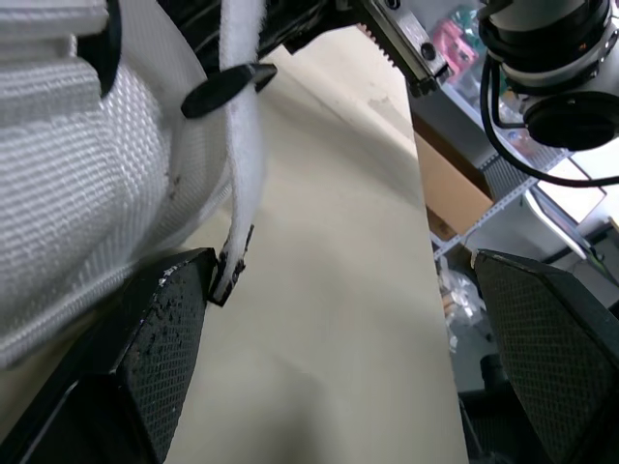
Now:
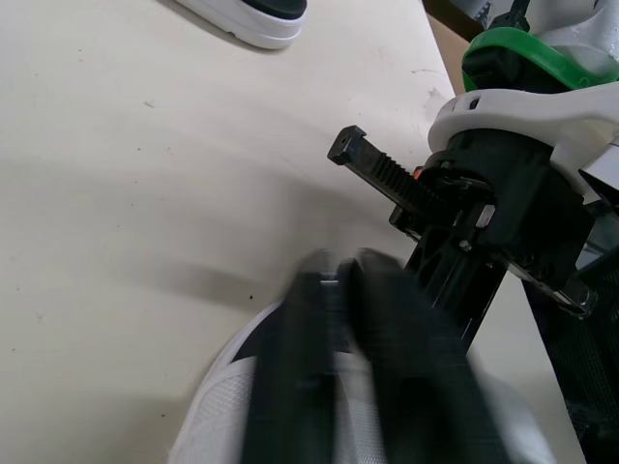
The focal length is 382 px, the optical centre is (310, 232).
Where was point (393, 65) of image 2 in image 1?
[353, 71]
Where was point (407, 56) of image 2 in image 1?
[372, 79]
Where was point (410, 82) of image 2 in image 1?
[366, 87]
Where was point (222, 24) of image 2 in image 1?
out of view
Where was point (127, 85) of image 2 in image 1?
out of view
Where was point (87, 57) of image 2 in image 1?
out of view
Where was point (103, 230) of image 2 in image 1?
out of view
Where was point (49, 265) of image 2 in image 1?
out of view
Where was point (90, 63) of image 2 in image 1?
out of view
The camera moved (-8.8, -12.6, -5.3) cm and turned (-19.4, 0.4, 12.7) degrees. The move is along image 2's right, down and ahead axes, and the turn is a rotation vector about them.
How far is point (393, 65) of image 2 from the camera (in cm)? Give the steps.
Match in image 1: (353, 71)
Lens distortion: small
With the camera's turn undone = (353, 71) rotated by (19.4, -0.4, -12.7) degrees = (298, -121)
Shift in y = -121 − 65 = -186 px
Pixels from centre = -121 − 232 = -353 px
Depth = (focal length × move down − pixels from centre × move ahead) / shift = (382 × (-12.6) − (-353) × (-5.3)) / (-186) = (-4813.2 − 1870.9) / (-186) = -6684.1 / (-186) = 35.9 cm
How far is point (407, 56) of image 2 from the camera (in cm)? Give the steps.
Match in image 1: (372, 79)
Lens distortion: small
With the camera's turn undone = (372, 79) rotated by (19.4, -0.4, -12.7) degrees = (324, -115)
Shift in y = -115 − 56 = -171 px
Pixels from centre = -115 − 232 = -347 px
Depth = (focal length × move down − pixels from centre × move ahead) / shift = (382 × (-12.6) − (-347) × (-5.3)) / (-171) = (-4813.2 − 1839.1) / (-171) = -6652.3 / (-171) = 38.9 cm
